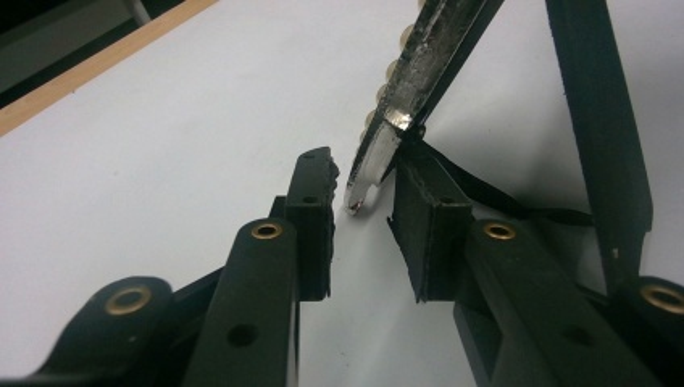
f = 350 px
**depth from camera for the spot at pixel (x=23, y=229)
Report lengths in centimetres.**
20.1 centimetres

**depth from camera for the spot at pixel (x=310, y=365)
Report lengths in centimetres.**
13.5 centimetres

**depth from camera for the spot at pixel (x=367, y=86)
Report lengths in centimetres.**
24.6 centimetres

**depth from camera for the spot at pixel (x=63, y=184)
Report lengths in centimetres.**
22.1 centimetres

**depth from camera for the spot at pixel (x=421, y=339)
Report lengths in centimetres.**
13.5 centimetres

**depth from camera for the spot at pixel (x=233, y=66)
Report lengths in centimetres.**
28.8 centimetres

